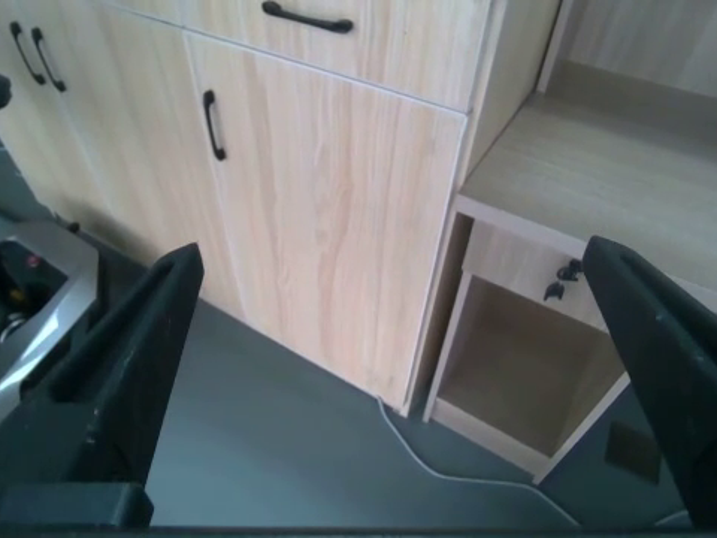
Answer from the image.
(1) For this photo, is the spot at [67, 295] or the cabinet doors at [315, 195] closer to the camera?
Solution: the cabinet doors at [315, 195]
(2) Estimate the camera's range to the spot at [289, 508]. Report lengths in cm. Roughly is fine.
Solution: 99 centimetres
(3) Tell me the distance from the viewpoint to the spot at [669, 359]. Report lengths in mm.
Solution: 96 millimetres
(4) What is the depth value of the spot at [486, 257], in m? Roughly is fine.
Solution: 0.67 metres
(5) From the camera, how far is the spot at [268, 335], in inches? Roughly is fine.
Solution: 44 inches
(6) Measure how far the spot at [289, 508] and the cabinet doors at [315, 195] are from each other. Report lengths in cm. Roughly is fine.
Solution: 65 centimetres
